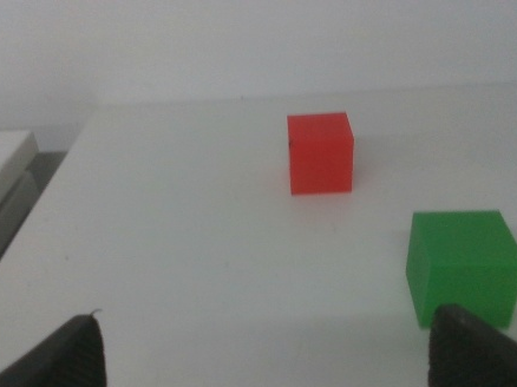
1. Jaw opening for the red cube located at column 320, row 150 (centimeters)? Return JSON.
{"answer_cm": 5.0}
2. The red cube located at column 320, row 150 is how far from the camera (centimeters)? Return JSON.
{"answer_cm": 41.8}
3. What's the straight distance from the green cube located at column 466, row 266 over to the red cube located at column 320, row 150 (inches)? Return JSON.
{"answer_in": 6.5}
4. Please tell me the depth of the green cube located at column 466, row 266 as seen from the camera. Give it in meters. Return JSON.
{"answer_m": 0.286}
